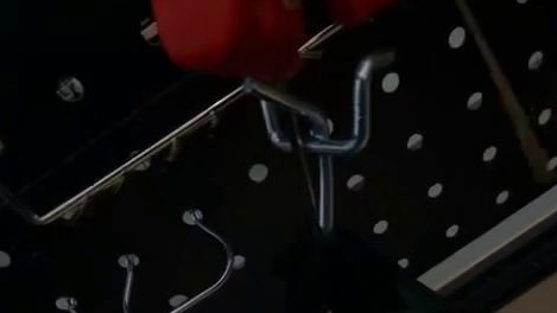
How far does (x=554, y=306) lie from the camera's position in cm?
20.0

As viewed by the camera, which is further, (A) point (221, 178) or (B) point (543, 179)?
(B) point (543, 179)

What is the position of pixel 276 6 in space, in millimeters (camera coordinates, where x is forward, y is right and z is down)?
(102, -1, -39)

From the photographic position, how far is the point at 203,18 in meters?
0.10

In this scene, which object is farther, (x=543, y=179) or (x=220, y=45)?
(x=543, y=179)

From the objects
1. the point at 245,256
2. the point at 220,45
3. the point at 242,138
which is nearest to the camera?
the point at 220,45

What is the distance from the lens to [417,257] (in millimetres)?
204

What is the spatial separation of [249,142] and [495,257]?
16.3 cm

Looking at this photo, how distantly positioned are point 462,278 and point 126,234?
182 mm

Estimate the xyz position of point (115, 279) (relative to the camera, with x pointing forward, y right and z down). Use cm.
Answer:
(16.0, -6.8, 5.2)

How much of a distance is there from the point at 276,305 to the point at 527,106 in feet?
0.59

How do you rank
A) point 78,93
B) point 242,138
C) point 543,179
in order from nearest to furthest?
point 78,93 < point 242,138 < point 543,179

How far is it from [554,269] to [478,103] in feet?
0.39

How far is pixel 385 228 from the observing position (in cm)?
19.0

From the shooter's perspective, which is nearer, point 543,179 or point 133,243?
point 133,243

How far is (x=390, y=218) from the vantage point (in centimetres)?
18.8

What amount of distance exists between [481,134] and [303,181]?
9.1 centimetres

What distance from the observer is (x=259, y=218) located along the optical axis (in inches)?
6.57

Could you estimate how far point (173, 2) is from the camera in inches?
4.02

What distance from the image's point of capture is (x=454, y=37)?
15.8 centimetres

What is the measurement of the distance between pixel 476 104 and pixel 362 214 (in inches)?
2.85

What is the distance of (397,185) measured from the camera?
0.18 m

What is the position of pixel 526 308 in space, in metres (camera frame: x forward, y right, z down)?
(0.206, 0.138, 0.085)
